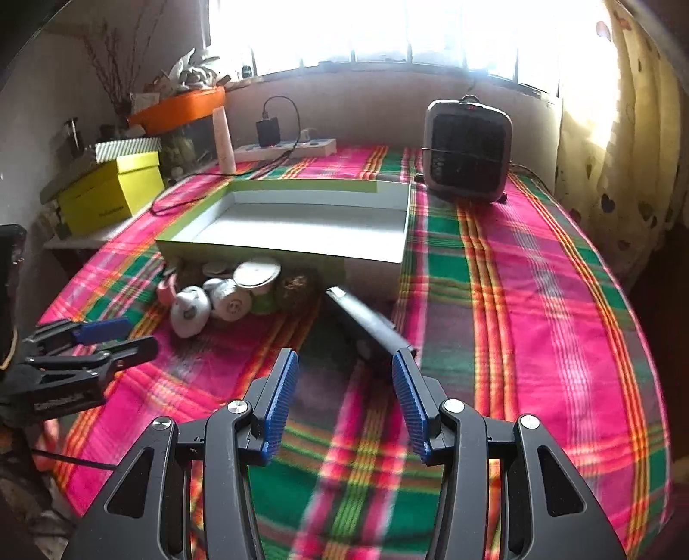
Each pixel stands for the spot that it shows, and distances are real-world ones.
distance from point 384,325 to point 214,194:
27.9 centimetres
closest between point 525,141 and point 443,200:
Point 443,200
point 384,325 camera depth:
14.7 centimetres
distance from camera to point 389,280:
17.5 centimetres
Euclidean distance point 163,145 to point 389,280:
70.6 centimetres
